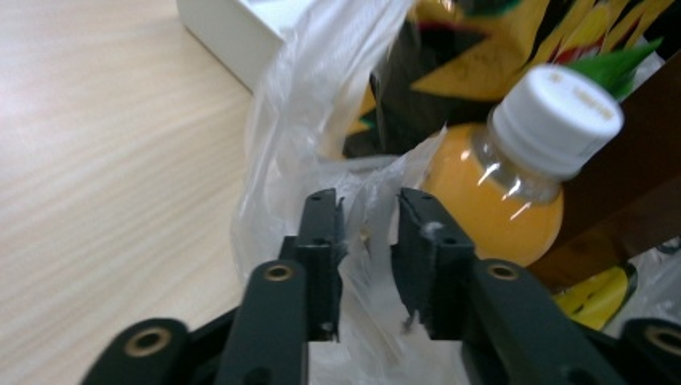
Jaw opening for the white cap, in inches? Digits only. 1.3
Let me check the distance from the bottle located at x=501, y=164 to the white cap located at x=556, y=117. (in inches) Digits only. 0.9
